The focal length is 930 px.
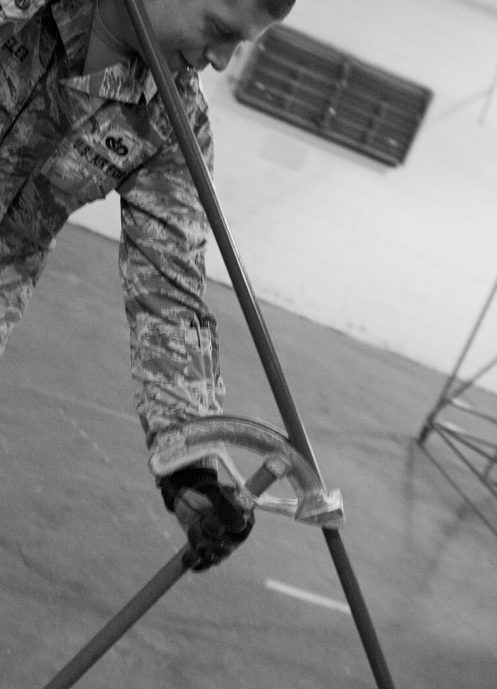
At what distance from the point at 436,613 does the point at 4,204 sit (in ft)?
10.5

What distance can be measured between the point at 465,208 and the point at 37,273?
873cm

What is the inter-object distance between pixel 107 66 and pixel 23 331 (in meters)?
3.64

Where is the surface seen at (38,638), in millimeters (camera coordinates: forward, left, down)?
(2742, 617, 860)

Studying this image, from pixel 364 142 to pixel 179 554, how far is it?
337 inches

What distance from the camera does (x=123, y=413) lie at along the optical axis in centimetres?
480

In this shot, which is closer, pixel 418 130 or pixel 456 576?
pixel 456 576

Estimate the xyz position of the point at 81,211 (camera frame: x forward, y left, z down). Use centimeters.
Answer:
(931, 169, -135)

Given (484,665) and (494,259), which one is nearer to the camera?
(484,665)

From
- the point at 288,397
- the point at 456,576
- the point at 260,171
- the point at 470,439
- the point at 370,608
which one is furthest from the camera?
the point at 260,171

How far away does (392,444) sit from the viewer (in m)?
6.66

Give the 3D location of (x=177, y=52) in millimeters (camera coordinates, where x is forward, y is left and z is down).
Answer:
(1828, 141, -583)

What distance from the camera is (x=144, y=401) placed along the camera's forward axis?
6.34 feet

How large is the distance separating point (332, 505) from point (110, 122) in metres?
0.86

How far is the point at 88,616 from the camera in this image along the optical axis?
2970mm

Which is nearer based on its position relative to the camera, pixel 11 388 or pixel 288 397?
pixel 288 397

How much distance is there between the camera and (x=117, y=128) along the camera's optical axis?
6.05 feet

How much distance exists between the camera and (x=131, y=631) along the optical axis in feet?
9.95

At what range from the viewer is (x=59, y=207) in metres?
1.90

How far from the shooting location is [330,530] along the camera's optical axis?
175 centimetres

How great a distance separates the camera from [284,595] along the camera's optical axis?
3.77 m

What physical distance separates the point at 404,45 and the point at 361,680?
7.75 meters

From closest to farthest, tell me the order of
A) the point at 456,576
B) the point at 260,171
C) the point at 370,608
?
the point at 370,608 < the point at 456,576 < the point at 260,171
